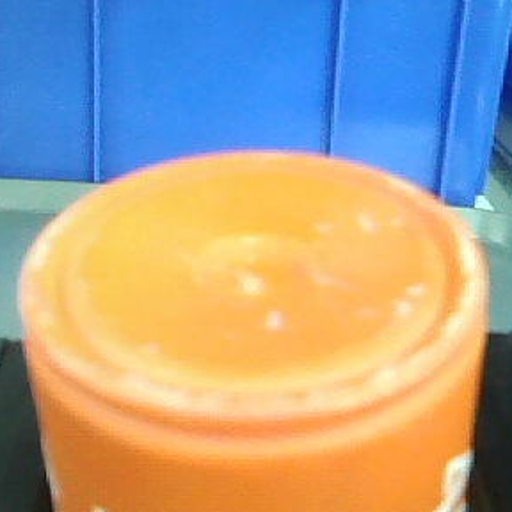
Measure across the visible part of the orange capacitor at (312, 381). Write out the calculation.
Physical size ~ 3.9 cm
Edges: (31, 381), (480, 381)
Apparent size = 480 - 31 = 449 px
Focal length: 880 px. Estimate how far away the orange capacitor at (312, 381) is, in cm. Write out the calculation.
Distance from the camera = focal length * physical size / apparent size = 880 * 3.9 / 449 = 7.6 cm
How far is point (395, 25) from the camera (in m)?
0.487
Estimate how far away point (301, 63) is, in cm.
49.5
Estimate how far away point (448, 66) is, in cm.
49.5
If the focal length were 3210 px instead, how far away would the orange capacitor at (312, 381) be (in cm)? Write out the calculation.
Distance from the camera = focal length * physical size / apparent size = 3210 * 3.9 / 449 = 27.9 cm
